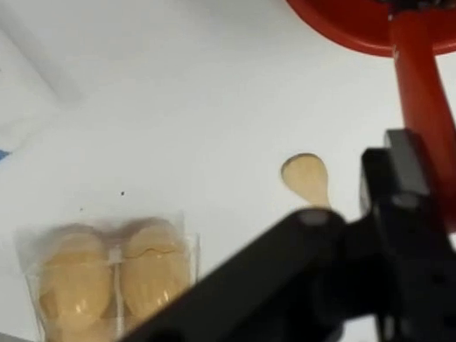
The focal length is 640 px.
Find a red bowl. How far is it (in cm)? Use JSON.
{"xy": [339, 10], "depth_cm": 29.3}
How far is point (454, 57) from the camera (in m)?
0.39
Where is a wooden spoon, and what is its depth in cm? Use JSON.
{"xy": [304, 172], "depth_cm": 42.5}
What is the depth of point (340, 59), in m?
0.38
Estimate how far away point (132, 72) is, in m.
0.35
